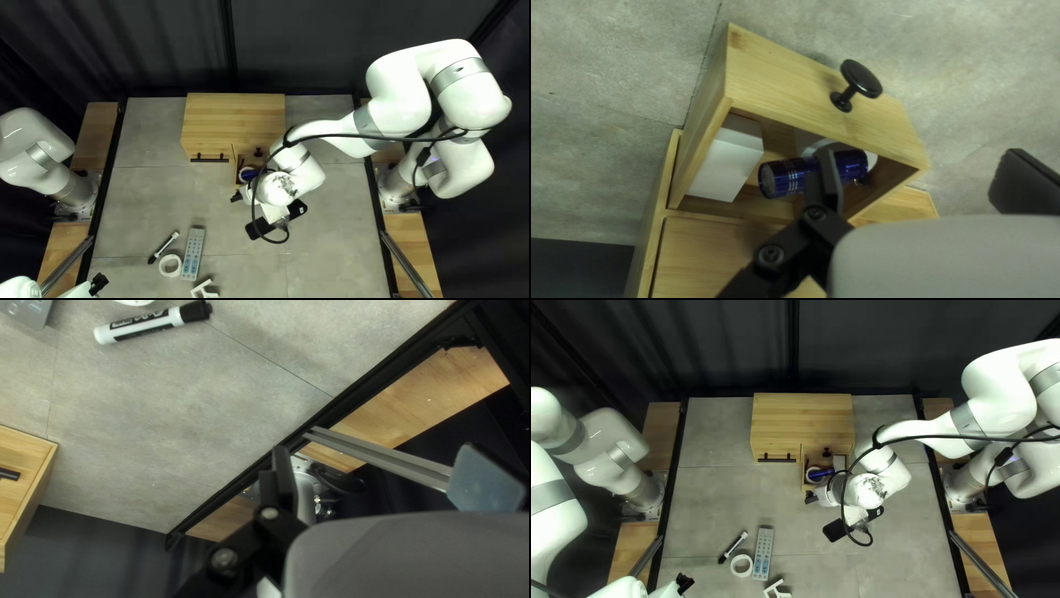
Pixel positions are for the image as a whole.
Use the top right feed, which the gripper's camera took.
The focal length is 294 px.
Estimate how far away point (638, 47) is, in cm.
19.7
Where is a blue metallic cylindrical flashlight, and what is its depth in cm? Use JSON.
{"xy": [782, 178], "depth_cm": 19.7}
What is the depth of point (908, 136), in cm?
21.8
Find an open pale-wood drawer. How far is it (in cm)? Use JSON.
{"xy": [778, 77], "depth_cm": 17.3}
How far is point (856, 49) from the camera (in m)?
0.21
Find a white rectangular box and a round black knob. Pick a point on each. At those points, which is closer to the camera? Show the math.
White rectangular box: at (726, 160), depth ≈ 20.8 cm
Round black knob: at (860, 79), depth ≈ 17.2 cm
Compare the depths: 17.2 < 20.8
Closer: round black knob
